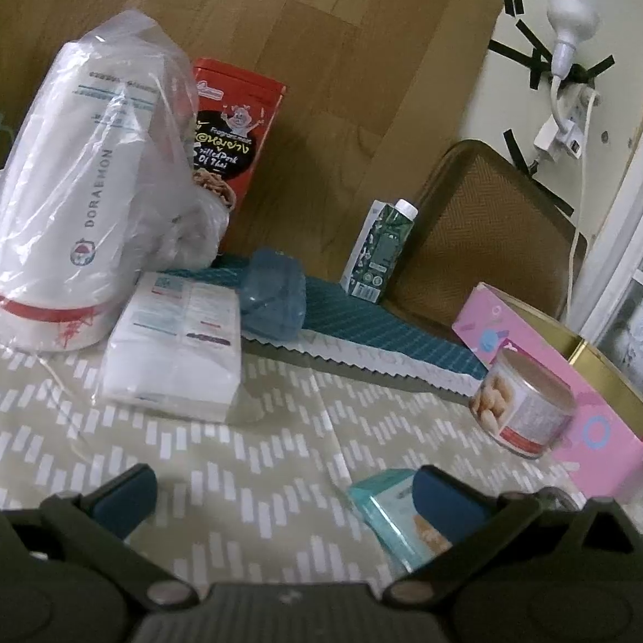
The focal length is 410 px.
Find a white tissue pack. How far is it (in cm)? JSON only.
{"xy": [174, 357], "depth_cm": 16.7}
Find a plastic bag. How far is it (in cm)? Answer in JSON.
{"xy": [94, 200], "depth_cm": 16.1}
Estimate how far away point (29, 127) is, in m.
0.133
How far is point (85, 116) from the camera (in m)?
0.136
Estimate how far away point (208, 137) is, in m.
0.313
